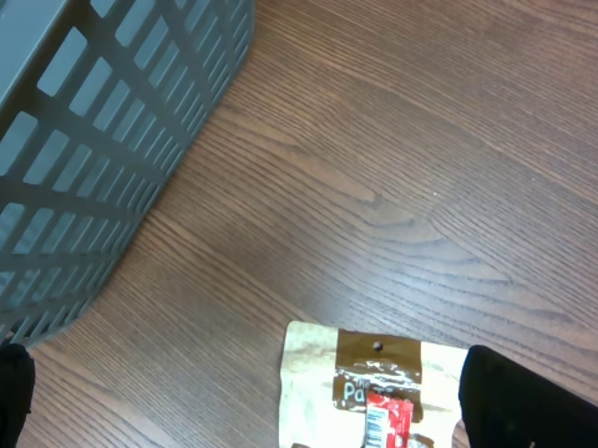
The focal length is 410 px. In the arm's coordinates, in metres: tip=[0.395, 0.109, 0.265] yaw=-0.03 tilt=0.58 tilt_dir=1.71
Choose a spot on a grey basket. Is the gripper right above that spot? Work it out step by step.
Grey basket: pixel (56, 106)
Spot straight below the gripper: (273, 296)
Offset right in the image ≈ -0.079 m
Offset up in the image ≈ 0.087 m
Image right, in the arm's axes = (cos(yaw), sin(yaw)) = (cos(-0.03), sin(-0.03)) = (1.000, -0.030)
Image up, in the arm's axes = (-sin(yaw), cos(yaw)) = (0.030, 1.000)
Move = offset right · image right + offset up · image up = -0.079 · (1.000, -0.030) + 0.087 · (0.030, 1.000) = (-0.076, 0.089) m
Goal = tip + move = (0.395, 0.109) + (-0.076, 0.089) = (0.319, 0.198) m
Length of the move = √((-0.076)² + 0.089²) = 0.117 m
Lined up (within 0.02 m)? 0.117 ≥ 0.02, so no
